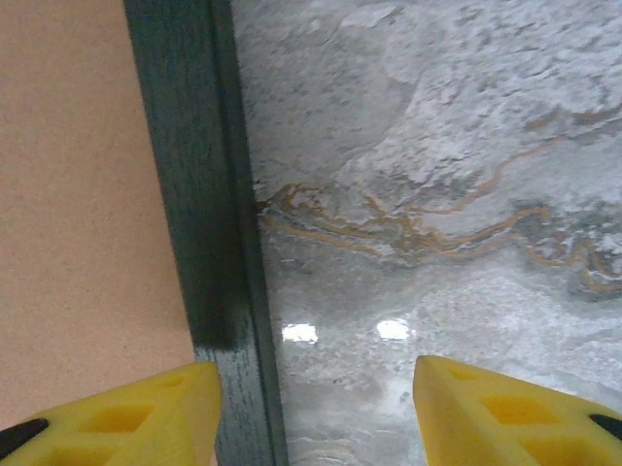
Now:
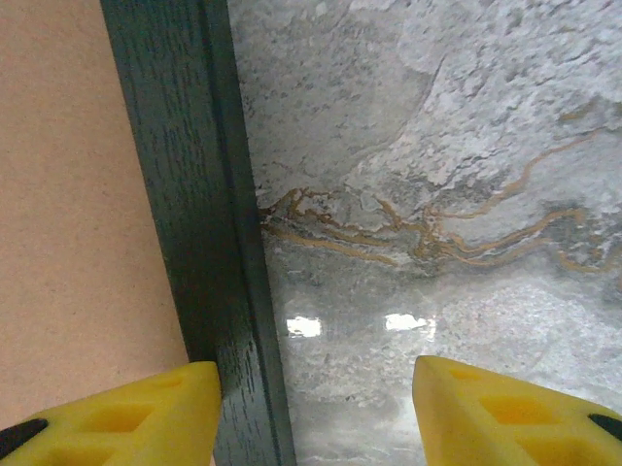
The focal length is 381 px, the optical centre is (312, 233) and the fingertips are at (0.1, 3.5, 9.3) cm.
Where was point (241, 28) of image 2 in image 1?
[244, 40]
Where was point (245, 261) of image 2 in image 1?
[244, 251]
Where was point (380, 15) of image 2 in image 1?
[367, 31]
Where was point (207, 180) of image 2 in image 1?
[212, 173]
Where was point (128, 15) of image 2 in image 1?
[149, 27]
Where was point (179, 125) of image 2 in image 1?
[189, 123]
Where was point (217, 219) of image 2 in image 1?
[220, 210]
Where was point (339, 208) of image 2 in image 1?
[329, 202]
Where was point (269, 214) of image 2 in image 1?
[266, 206]
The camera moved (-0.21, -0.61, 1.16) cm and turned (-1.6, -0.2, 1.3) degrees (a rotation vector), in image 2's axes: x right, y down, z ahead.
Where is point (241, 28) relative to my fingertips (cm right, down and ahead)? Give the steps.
Same point in image 1: (244, 40)
Lens distortion: small
Without the rotation = (244, 40) rotated by (1.6, 0.2, -1.3) degrees = (240, 28)
Disparity in x = 240 - 241 = -1 px, too small to triangulate
Depth ≈ 9.1 cm
Right of the camera = (x - centre x) · depth / focal length = (241 - 312) · 9.1 / 381 = -1.7 cm
Down from the camera = (y - centre y) · depth / focal length = (28 - 233) · 9.1 / 381 = -4.9 cm
From the fingertips = (right, down, depth) - fingertips = (-1.7, -4.9, 9.1) - (0.1, 3.5, 9.3) = (-1.8, -8.4, -0.2) cm
Between the fingers? no
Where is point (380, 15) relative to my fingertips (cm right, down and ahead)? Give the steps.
Same point in image 1: (367, 31)
Lens distortion: small
Without the rotation = (367, 31) rotated by (1.6, 0.2, -1.3) degrees = (364, 16)
Disparity in x = 364 - 380 = -16 px
Pixels from centre = 364 - 312 = 52 px
Depth = (focal length · move right - pixels from centre · move ahead) / disparity = (381 · (-0.21) - 52 · 1.16) / (-16) = (-80.01 - 60.32) / (-16) = -140.33 / (-16) = 8.8 cm
Right of the camera = (x - centre x) · depth / focal length = (380 - 312) · 8.8 / 381 = 1.6 cm
Down from the camera = (y - centre y) · depth / focal length = (15 - 233) · 8.8 / 381 = -5.0 cm
From the fingertips = (right, down, depth) - fingertips = (1.6, -5.0, 8.8) - (0.1, 3.5, 9.3) = (1.5, -8.5, -0.5) cm
Between the fingers? no
